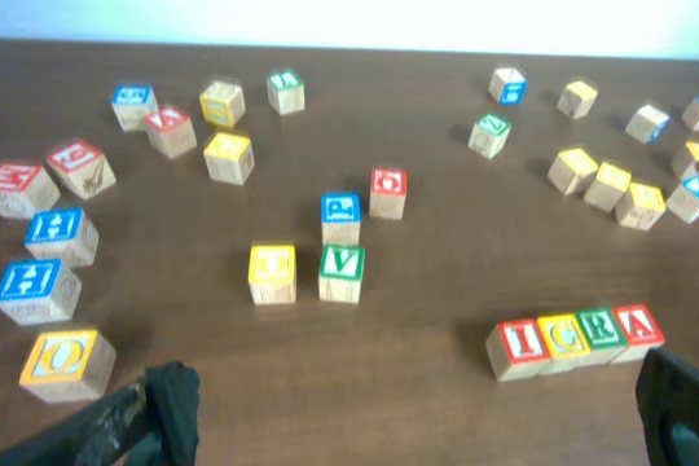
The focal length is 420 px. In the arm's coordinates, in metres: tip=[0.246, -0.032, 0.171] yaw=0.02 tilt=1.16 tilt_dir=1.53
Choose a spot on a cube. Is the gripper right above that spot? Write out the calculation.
Cube: pixel (65, 374)
Going straight down, the gripper lands: below the picture
Offset right in the picture ≈ -0.167 m
Offset up in the picture ≈ 0.052 m
Picture right, in the arm's axes = (cos(yaw), sin(yaw)) = (cos(0.02), sin(0.02)) = (1.000, 0.020)
Picture up, in the arm's axes = (-sin(yaw), cos(yaw)) = (-0.020, 1.000)
Move = offset right × picture right + offset up × picture up = -0.167 × (1.000, 0.020) + 0.052 × (-0.020, 1.000) = (-0.168, 0.049) m
Target = tip + move = (0.246, -0.032) + (-0.168, 0.049) = (0.078, 0.017) m
Length of the move = √((-0.168)² + 0.049²) = 0.175 m
Lined up (within 0.02 m)? 0.175 ≥ 0.02, so no
